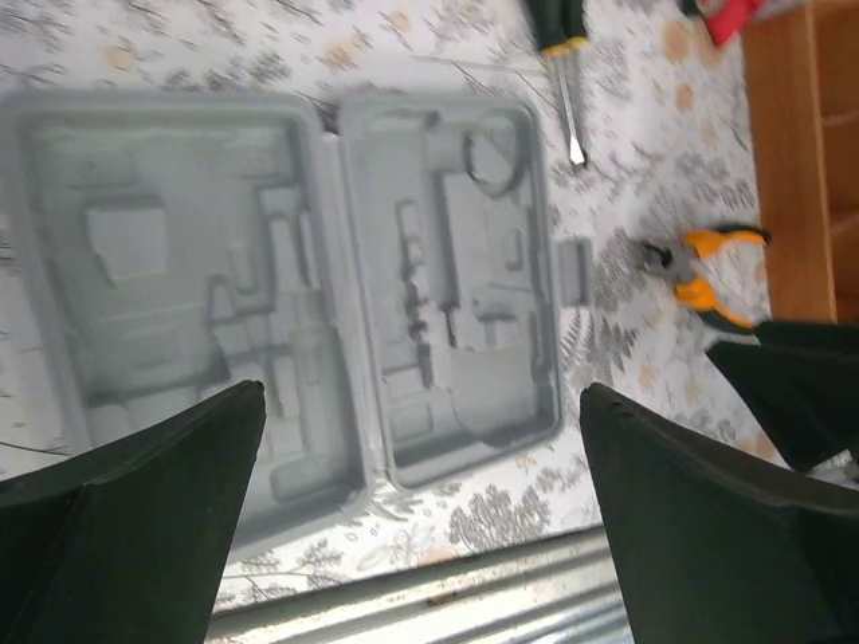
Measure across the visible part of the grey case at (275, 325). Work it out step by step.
Actual span ≈ 25.6 cm
Opposite edges: (39, 323), (555, 329)
Span in pixels = √((555 − 39)² + (329 − 323)²) = 516 px
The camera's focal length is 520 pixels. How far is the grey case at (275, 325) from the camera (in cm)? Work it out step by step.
Depth = focal length × actual span ÷ span in pixels = 520 × 25.6 ÷ 516 = 25.8 cm
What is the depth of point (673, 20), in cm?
37.1
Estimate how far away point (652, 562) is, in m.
0.10
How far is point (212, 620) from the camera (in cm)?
25.3
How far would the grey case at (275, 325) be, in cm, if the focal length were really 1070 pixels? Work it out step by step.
Depth = focal length × actual span ÷ span in pixels = 1070 × 25.6 ÷ 516 = 53.1 cm
